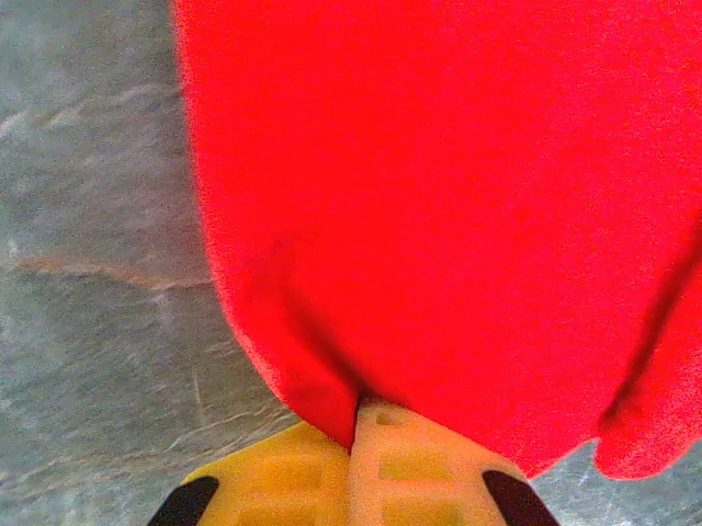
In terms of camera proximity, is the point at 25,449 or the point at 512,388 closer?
the point at 25,449

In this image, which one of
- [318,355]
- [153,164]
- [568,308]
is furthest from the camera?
[568,308]

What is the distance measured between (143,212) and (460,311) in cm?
6.5

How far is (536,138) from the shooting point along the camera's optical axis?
83 millimetres

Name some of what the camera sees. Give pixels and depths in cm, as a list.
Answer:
- red t-shirt [461, 196]: 8.2 cm

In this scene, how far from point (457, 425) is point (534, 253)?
0.154 ft

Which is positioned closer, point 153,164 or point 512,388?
point 153,164

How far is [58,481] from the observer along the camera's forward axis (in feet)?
0.265

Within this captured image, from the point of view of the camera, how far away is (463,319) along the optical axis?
0.095 m

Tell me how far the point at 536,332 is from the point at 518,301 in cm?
1.2

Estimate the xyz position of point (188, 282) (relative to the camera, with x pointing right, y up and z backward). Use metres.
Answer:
(-0.026, -0.003, -0.072)

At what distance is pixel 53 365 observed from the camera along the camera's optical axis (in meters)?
0.071

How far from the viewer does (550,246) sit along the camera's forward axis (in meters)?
0.096

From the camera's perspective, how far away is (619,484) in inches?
6.37

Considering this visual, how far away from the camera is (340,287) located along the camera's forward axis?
3.17 inches

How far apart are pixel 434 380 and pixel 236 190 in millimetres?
62

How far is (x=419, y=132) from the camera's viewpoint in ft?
0.243

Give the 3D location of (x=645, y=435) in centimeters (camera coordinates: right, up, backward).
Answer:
(9.2, -5.3, -13.2)
